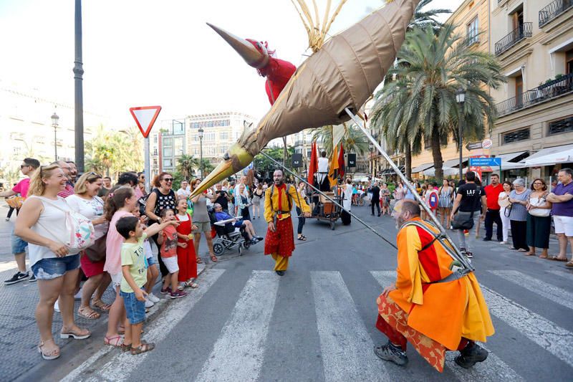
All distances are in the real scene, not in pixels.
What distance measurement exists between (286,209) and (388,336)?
3.17 meters

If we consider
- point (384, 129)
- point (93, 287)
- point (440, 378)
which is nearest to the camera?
point (440, 378)

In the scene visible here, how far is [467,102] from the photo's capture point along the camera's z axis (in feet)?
48.8

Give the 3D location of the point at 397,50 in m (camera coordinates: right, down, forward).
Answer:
(1.25, -1.59, 3.22)

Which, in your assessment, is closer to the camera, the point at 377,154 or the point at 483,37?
the point at 483,37

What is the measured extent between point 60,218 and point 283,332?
2.60 meters

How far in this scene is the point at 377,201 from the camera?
1418cm

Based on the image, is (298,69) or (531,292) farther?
(531,292)

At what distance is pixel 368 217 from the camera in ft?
45.5

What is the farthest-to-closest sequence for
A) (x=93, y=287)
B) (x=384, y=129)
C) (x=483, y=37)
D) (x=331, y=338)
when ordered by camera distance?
(x=483, y=37) > (x=384, y=129) > (x=93, y=287) > (x=331, y=338)

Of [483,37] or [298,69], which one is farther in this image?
[483,37]

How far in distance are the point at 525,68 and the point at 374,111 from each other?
391 inches

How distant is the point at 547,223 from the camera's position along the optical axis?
20.3 ft

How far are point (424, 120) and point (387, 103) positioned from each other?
2667 millimetres

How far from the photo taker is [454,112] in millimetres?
15297

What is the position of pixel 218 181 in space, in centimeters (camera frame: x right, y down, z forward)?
(-86, -12, 356)

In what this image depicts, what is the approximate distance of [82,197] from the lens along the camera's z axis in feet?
11.7

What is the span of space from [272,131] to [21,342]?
140 inches

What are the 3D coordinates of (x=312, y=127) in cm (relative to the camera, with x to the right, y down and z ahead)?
(33, -79, 357)

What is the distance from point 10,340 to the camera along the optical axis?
3.09 m

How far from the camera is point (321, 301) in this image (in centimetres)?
406

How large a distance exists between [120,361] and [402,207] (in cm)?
311

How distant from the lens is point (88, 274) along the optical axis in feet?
12.0
